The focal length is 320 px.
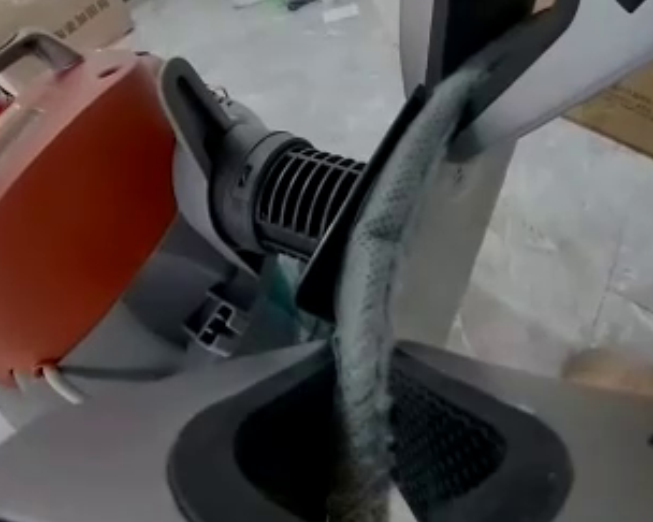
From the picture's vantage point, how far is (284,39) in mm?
937

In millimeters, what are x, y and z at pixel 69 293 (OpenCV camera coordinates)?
(-103, 17, 117)

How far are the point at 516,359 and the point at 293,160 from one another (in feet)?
1.475

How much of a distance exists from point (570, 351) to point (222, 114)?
52.0 centimetres

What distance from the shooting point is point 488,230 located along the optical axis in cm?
50.9

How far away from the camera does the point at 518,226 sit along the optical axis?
19.58 inches

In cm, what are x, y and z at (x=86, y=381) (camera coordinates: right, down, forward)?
(-10.9, 6.0, 13.5)

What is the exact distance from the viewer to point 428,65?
4.04 inches

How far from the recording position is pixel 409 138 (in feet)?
0.313

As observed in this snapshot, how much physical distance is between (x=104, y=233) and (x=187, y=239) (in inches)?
1.53

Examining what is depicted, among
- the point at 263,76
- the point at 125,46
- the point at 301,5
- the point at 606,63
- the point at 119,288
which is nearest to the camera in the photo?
the point at 606,63

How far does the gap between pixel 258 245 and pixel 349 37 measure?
1.001 meters

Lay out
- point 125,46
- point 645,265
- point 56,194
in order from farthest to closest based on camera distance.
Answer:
point 125,46, point 645,265, point 56,194

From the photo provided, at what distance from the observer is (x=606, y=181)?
1.555 ft

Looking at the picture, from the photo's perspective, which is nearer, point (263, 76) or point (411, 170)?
point (411, 170)

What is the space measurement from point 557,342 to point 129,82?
55.0cm

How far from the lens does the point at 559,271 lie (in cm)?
44.9

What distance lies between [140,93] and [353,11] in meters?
1.167

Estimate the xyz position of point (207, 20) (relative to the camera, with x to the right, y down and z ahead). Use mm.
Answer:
(-586, -1078, 1200)

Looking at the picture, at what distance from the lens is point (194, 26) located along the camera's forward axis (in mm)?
1203

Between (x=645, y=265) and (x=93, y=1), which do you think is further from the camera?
(x=93, y=1)

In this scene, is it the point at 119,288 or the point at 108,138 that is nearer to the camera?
the point at 108,138

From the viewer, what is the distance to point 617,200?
45.5 cm
